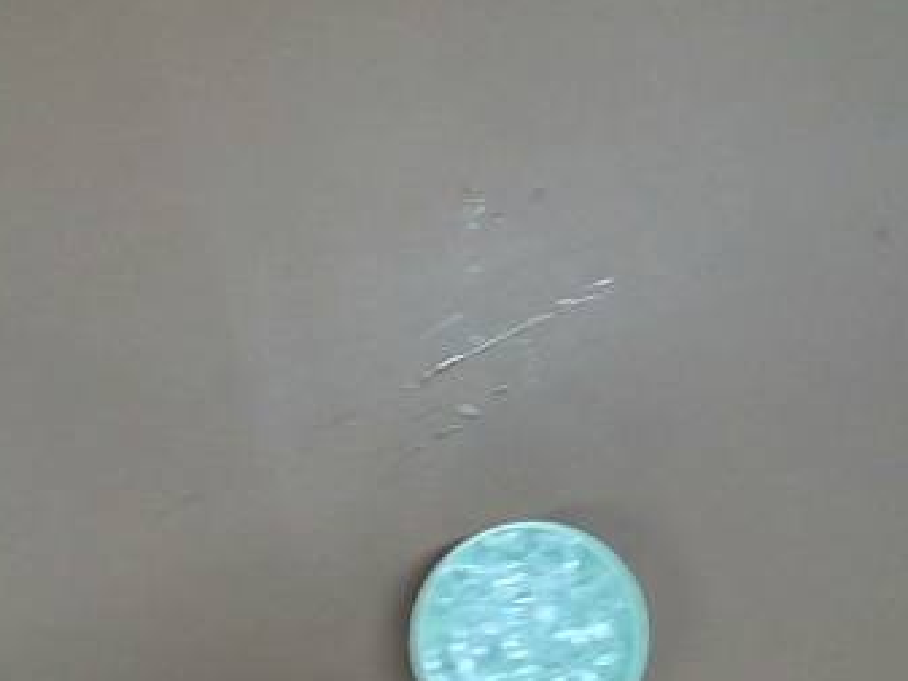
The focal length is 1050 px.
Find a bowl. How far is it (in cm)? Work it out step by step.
Location: (532, 641)
Opposite edges: (408, 637), (650, 637)
Apparent span = 650 - 408 = 242 px
True span ≈ 14.2 cm
Distance = focal length × true span / apparent span = 1050 × 14.2 / 242 = 61.6 cm
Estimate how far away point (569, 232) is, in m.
0.657
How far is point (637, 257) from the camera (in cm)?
65.8
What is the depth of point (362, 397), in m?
0.652
